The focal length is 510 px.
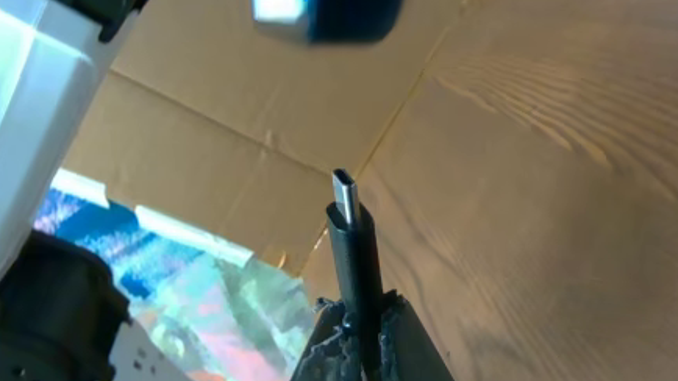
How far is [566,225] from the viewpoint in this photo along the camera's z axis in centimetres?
47.3

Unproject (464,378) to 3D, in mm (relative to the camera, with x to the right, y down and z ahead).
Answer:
(124, 185, 508)

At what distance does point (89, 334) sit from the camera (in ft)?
1.056

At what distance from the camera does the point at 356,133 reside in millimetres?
970

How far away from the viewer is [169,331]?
1.048m

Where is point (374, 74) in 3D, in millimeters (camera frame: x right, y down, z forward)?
(66, -218, 934)

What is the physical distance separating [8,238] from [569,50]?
57.2 cm

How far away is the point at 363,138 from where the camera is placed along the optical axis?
3.202 ft

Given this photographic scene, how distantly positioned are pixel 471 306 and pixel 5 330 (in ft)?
1.364

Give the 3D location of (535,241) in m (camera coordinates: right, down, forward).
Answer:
(0.195, 0.050, 0.501)

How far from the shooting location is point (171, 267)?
1008 millimetres

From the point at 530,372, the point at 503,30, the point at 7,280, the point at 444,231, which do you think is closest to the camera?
the point at 7,280

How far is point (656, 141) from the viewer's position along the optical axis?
0.423 metres

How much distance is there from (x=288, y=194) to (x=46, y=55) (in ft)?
2.542

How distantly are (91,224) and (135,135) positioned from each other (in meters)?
0.195

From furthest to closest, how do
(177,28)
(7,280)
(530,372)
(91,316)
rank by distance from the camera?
(177,28) → (530,372) → (91,316) → (7,280)

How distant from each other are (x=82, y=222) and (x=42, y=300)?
2.314ft

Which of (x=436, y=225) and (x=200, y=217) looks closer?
(x=436, y=225)

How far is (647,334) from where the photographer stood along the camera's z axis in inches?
14.40

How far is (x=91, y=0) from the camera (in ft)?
0.702

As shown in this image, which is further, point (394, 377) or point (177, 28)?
point (177, 28)

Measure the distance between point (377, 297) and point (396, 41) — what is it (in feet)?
2.905
